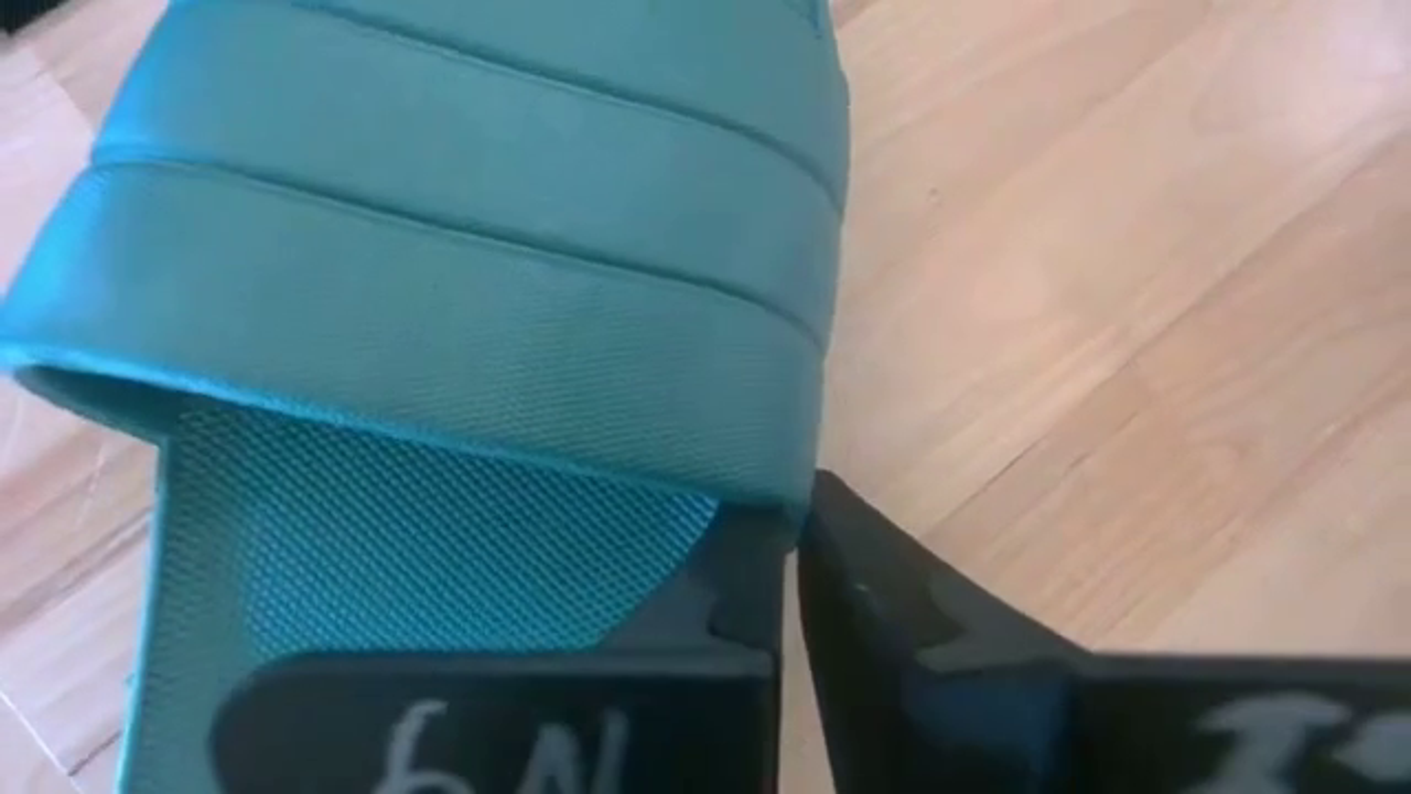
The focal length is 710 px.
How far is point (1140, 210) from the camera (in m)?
0.157
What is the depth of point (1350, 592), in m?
0.157
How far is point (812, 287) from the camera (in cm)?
11.2
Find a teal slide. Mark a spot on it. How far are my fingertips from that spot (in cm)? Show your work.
Where the fingertips would meet: pixel (779, 517), depth ≈ 10.9 cm
Teal slide: pixel (428, 276), depth ≈ 9.3 cm
Ahead = object depth - fingertip depth = 9.3 - 10.9 = -1.6 cm
Right of the fingertips ≈ -4.7 cm
Down from the fingertips ≈ -3.4 cm
Total distance = √(ahead² + right² + down²) = √((-1.6)² + (-4.7)² + (-3.4)²) = 6.0 cm
